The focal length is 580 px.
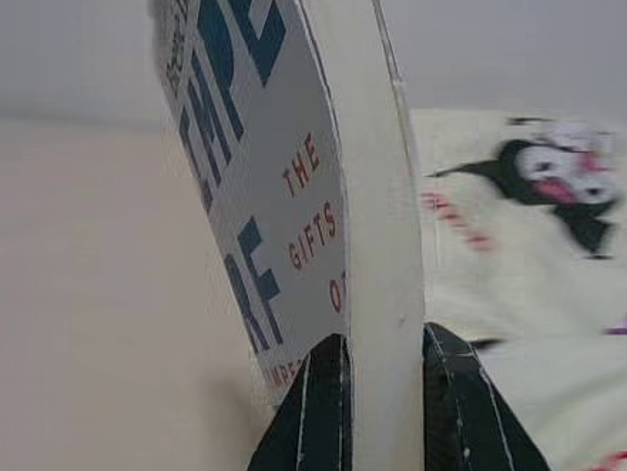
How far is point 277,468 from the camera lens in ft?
0.239

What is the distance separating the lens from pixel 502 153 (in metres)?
0.661

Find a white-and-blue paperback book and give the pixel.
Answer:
[301,160]

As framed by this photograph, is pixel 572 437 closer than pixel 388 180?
No

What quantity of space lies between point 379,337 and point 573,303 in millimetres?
403

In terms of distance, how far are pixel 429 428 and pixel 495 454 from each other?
0.044 feet

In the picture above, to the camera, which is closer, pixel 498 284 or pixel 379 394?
pixel 379 394

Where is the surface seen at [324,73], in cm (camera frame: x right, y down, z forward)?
(0.2, -2.7, 9.7)

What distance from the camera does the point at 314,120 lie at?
10.6 cm

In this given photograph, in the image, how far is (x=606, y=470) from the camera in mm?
252

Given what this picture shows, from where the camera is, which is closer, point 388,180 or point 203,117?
point 388,180

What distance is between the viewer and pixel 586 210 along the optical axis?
22.78 inches

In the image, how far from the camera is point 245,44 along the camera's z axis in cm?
13.6

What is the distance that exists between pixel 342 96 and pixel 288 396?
49 mm

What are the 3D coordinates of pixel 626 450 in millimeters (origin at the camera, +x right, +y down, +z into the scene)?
(142, 98, 254)

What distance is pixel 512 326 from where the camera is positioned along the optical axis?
40.3 cm

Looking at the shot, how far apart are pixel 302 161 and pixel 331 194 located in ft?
0.056

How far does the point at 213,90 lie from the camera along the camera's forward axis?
17.5 cm
